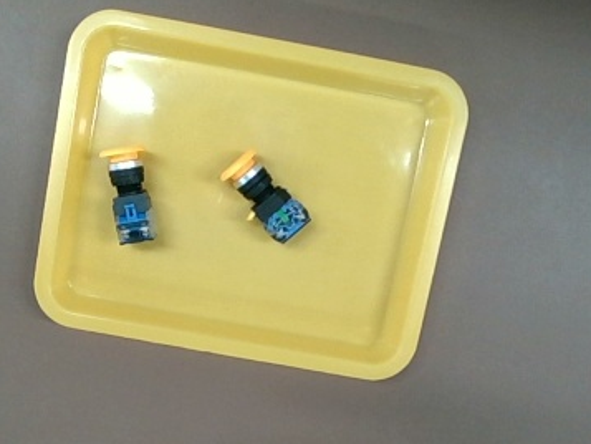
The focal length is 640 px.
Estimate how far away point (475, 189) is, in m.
0.561
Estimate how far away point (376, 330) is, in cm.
58.1
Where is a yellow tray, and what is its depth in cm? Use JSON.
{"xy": [360, 135], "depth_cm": 55.6}
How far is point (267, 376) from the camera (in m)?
0.584
